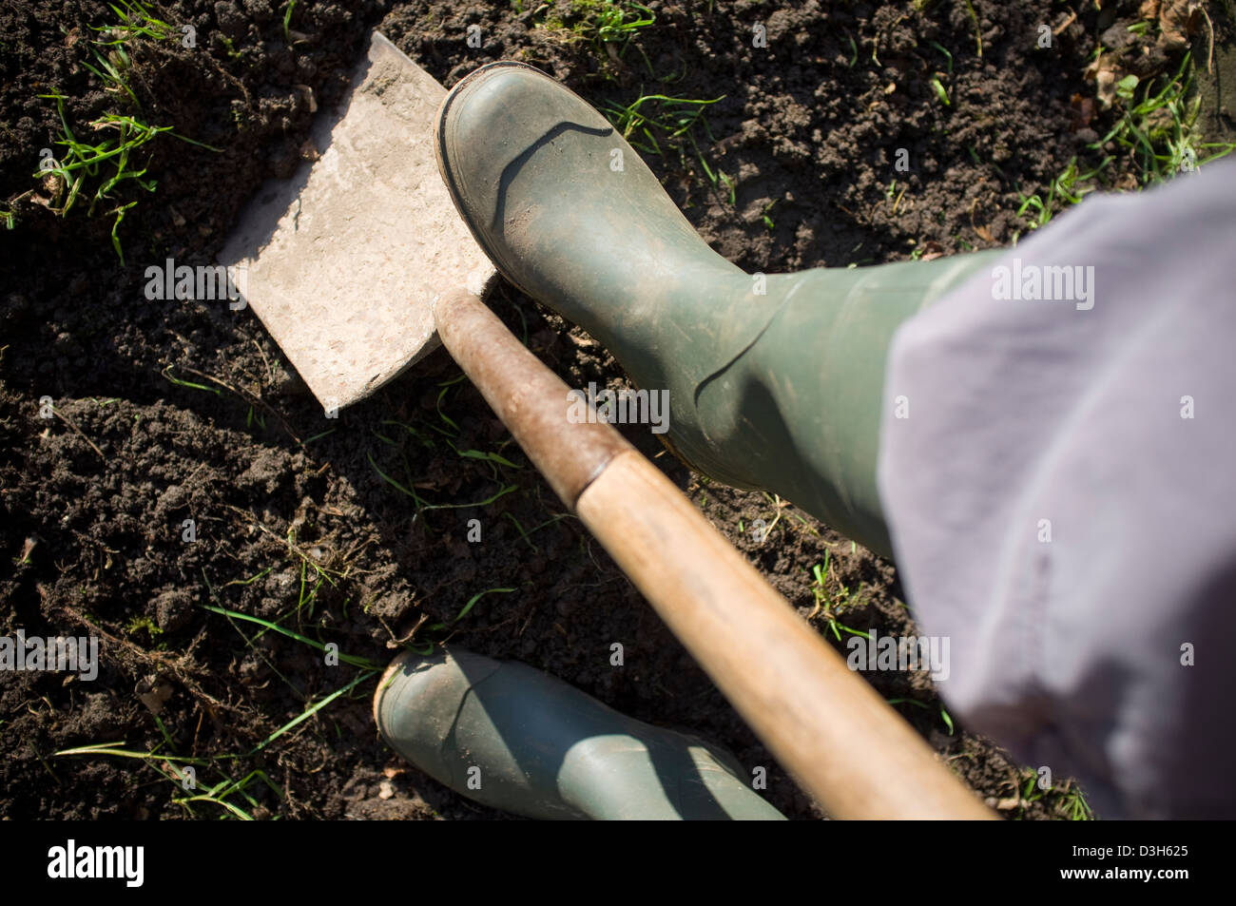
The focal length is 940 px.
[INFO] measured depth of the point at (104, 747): 24.2 in
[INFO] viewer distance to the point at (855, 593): 25.6 in
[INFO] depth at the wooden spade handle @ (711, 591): 13.8 in
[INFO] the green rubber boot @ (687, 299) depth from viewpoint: 20.2 in
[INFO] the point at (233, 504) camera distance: 24.9 in
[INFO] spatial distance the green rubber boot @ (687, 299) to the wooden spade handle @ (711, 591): 8.3 in
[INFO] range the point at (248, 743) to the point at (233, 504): 6.5 in
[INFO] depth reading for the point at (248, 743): 25.2 in
